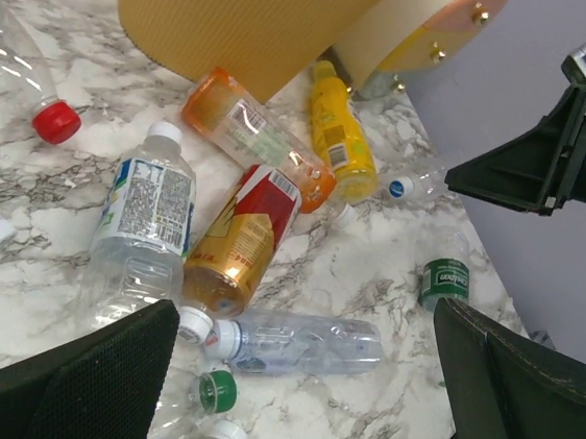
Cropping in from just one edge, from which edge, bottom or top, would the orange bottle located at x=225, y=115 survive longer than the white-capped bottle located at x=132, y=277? bottom
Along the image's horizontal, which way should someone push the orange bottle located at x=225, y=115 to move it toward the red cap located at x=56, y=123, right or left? left
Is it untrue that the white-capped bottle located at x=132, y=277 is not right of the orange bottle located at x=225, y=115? no
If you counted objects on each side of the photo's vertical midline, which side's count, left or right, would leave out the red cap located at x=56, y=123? right
